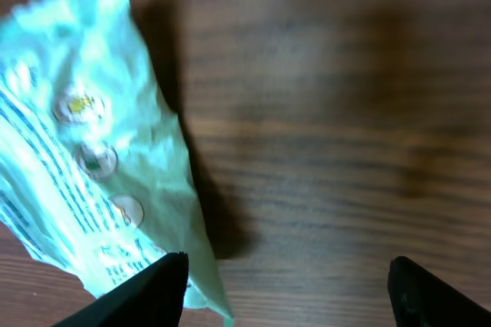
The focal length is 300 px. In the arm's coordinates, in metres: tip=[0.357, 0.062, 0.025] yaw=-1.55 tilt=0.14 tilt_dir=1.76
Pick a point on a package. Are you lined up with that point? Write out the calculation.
Package: at (100, 212)
Going straight down, the gripper lands at: (299, 207)
Error right in the picture ~ -0.078 m
Error up in the picture ~ 0.004 m
Picture right, in the arm's axes = (cos(yaw), sin(yaw)) = (cos(-1.55), sin(-1.55)) = (0.021, -1.000)
Picture up, in the arm's axes = (-sin(yaw), cos(yaw)) = (1.000, 0.021)
Move = error right * picture right + error up * picture up = -0.078 * (0.021, -1.000) + 0.004 * (1.000, 0.021) = (0.002, 0.078) m
Target = tip + move = (0.357, 0.062) + (0.002, 0.078) = (0.359, 0.140) m
Distance to move = sqrt(0.002**2 + 0.078**2) = 0.078 m
Lined up (within 0.02 m)? 0.078 >= 0.02, so no
